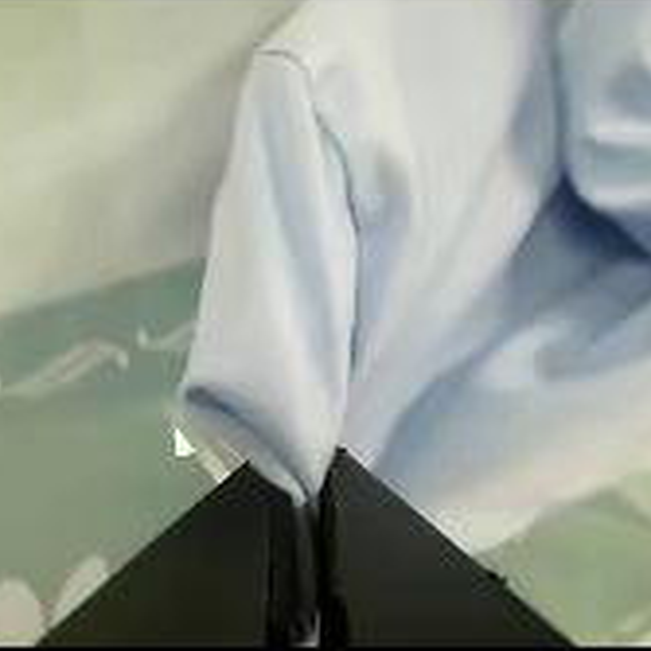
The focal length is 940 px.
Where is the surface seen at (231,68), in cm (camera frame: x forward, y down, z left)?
(20.9, -5.7, 2.1)

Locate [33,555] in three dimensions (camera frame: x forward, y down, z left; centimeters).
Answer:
(22.8, 5.6, 7.2)

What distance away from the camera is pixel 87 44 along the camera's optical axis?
188mm

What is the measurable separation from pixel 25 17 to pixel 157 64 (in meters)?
0.030

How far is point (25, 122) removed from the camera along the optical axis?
18.7 centimetres

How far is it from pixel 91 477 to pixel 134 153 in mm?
81

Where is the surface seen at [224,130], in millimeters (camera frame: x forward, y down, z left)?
(215, -45, 23)

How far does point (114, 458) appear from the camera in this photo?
23.2 cm

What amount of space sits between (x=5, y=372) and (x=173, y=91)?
0.072 m

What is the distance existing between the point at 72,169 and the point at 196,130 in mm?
30

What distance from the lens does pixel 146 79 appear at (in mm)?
199

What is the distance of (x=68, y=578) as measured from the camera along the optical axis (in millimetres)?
237

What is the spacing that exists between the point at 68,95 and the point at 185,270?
51mm

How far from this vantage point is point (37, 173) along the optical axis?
0.193 m

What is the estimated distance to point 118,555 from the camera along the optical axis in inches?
9.63

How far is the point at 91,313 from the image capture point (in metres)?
0.213

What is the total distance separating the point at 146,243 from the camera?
8.44 inches

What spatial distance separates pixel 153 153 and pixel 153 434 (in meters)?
0.072
